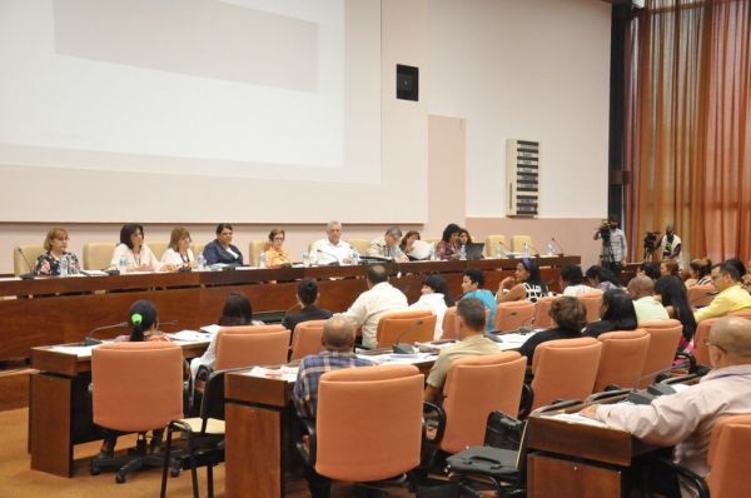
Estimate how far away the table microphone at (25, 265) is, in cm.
742.6
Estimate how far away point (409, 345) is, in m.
4.746
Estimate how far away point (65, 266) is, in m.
7.141
